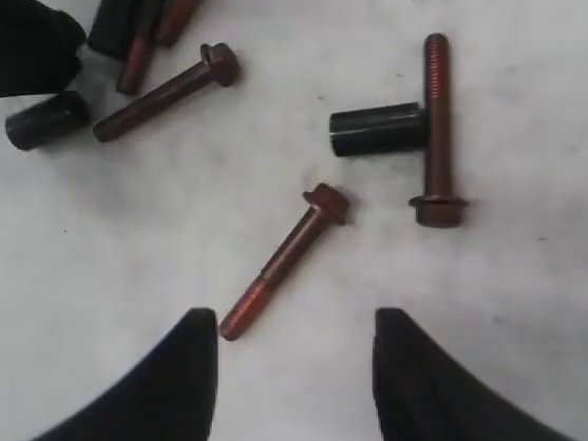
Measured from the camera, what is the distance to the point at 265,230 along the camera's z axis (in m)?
0.21

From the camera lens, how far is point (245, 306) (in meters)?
0.20

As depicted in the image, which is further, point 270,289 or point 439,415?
point 270,289

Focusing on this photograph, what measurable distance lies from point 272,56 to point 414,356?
0.16 meters

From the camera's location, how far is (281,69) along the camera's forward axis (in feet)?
0.73

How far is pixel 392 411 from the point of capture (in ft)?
0.34

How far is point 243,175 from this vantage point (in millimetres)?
221

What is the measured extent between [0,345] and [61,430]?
0.21 m

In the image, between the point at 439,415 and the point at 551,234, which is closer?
the point at 439,415

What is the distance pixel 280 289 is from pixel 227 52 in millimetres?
102

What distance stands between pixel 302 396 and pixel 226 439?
36 millimetres

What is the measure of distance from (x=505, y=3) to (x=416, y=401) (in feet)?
0.56

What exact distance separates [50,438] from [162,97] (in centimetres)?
18.0

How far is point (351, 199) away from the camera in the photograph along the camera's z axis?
0.678ft

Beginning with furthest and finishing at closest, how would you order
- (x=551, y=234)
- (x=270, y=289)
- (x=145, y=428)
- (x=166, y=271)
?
1. (x=166, y=271)
2. (x=270, y=289)
3. (x=551, y=234)
4. (x=145, y=428)

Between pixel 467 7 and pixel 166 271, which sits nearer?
pixel 467 7

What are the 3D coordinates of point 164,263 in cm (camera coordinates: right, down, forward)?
(-5.7, 1.9, 22.7)

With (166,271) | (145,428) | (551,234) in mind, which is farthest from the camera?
(166,271)

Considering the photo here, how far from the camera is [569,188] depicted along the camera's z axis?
0.609 ft

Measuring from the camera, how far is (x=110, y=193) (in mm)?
239

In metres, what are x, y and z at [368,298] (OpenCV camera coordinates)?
(0.029, 0.030, 0.200)

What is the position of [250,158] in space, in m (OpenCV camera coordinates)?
(-0.019, -0.027, 0.221)

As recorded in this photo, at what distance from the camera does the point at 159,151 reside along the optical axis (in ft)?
0.77
